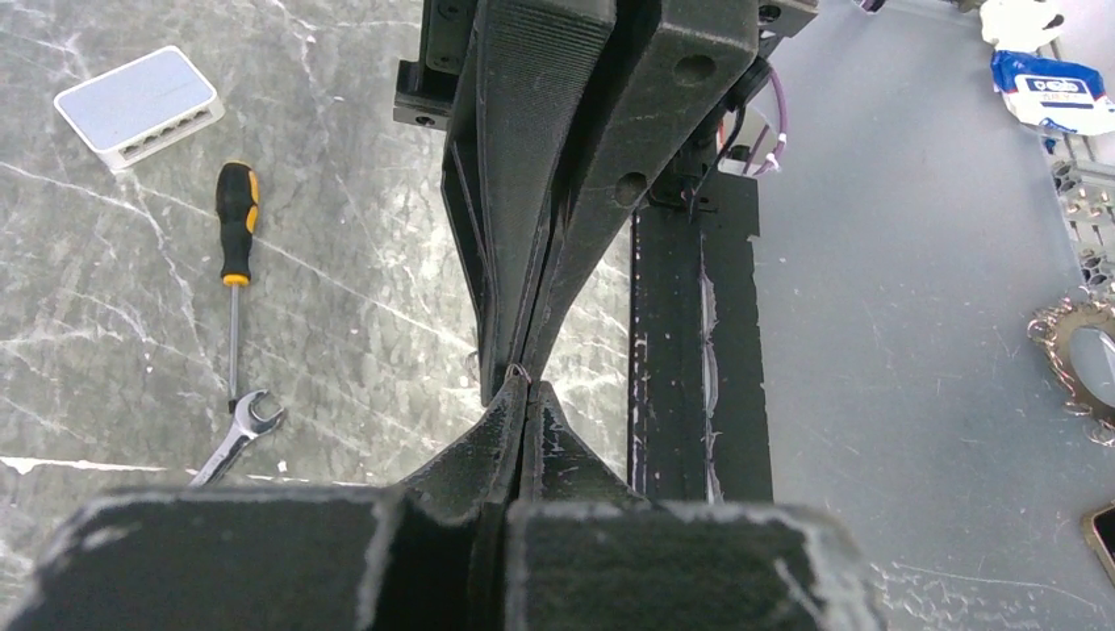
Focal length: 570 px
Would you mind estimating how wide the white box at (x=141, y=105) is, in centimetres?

10.3 cm

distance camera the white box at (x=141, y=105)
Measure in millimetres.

458 mm

